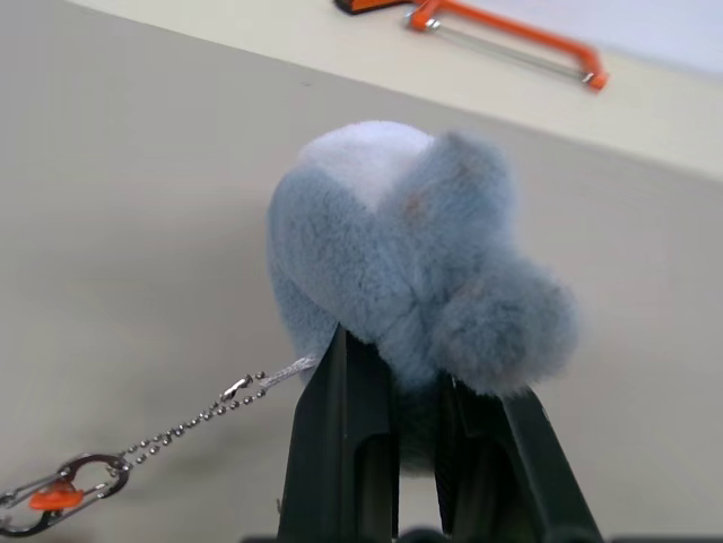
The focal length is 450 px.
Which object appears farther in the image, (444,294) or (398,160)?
(398,160)

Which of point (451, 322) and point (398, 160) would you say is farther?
point (398, 160)

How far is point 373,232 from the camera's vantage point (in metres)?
0.072

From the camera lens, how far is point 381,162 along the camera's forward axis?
0.093 meters

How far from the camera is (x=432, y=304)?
67 mm

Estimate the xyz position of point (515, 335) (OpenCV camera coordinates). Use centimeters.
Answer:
(2.2, 0.9, 6.0)

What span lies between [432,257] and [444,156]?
0.017 metres

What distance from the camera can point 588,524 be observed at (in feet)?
0.186

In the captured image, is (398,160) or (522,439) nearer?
(522,439)

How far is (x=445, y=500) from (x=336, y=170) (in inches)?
2.49

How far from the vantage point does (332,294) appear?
2.96 inches

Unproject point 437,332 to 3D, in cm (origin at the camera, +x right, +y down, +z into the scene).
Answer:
(1.2, 0.9, 6.6)

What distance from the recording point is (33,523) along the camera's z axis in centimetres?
12.8

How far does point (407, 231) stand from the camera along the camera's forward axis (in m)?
0.070

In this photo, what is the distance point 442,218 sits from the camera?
0.223ft

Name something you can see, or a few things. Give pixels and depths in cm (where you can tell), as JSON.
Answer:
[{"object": "thin bead chain", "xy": [180, 428]}, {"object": "small grey furry pouch", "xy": [406, 260], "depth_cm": 6.9}]

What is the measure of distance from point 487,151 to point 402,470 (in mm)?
55
